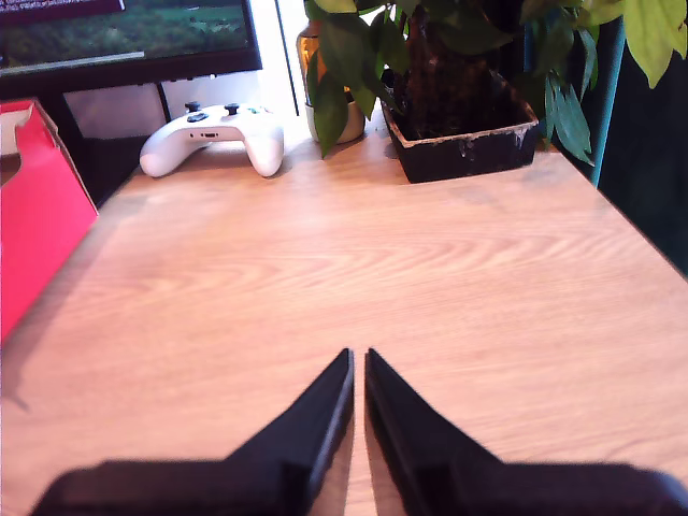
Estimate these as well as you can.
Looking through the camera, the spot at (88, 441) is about 27 centimetres away.
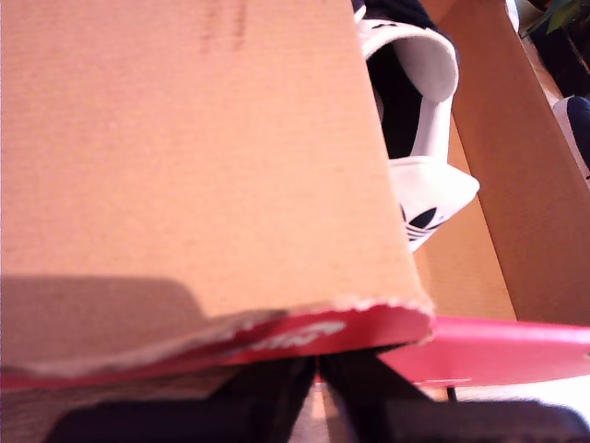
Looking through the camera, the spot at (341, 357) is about 10 centimetres away.
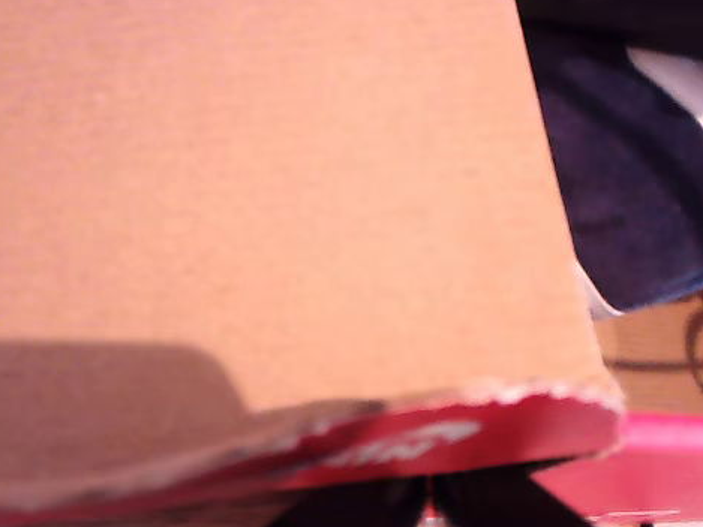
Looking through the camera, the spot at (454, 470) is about 10 centimetres away.
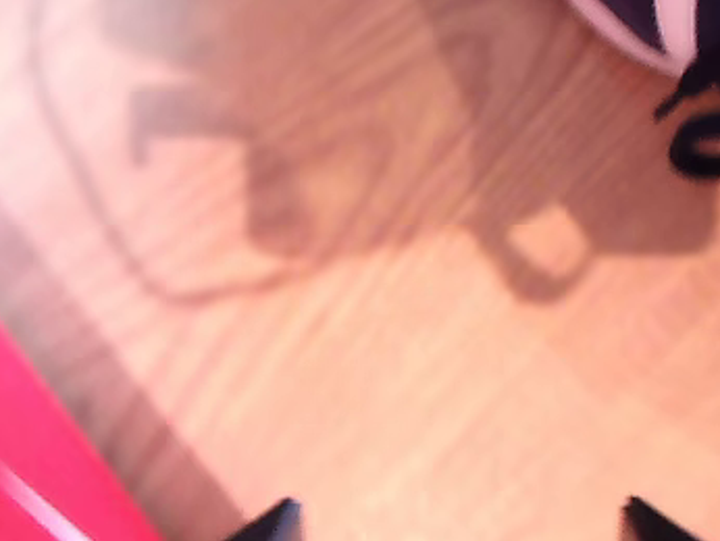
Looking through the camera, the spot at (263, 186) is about 28 centimetres away.
